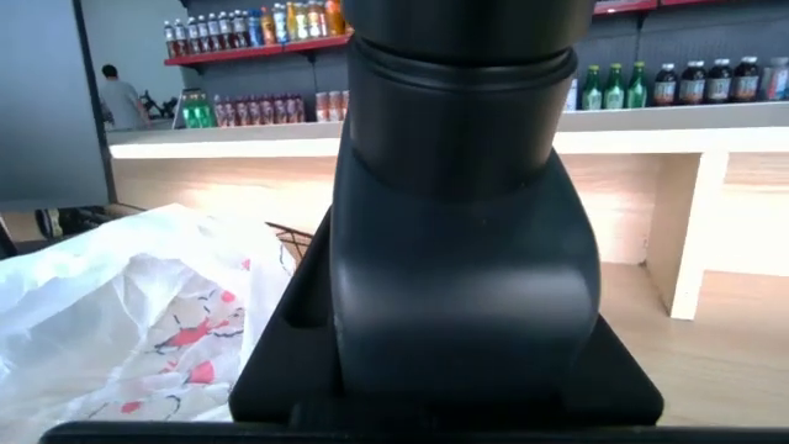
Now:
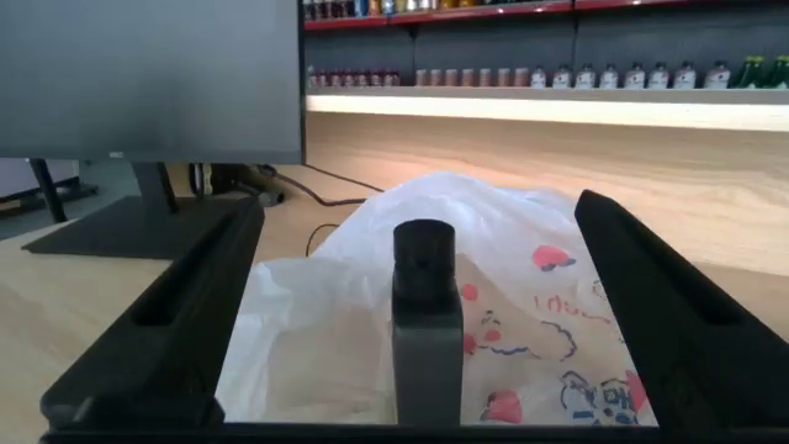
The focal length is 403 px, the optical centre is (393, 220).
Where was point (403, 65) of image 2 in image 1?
[307, 89]
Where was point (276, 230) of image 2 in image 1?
hidden
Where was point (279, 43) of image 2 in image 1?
[78, 102]
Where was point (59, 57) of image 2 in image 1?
out of view
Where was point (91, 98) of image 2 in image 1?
out of view
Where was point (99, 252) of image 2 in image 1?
out of view
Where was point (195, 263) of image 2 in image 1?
on the gripper
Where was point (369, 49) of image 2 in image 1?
[272, 76]
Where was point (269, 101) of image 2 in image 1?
[77, 151]
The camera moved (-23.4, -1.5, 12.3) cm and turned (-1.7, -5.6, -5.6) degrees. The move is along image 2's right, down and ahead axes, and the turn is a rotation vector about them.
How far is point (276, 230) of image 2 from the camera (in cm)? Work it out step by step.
In image 1: hidden, so can't triangulate
Estimated depth ≈ 58.0 cm
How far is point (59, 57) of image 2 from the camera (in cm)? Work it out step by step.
In image 1: out of view, so can't triangulate
Estimated depth ≈ 52.7 cm
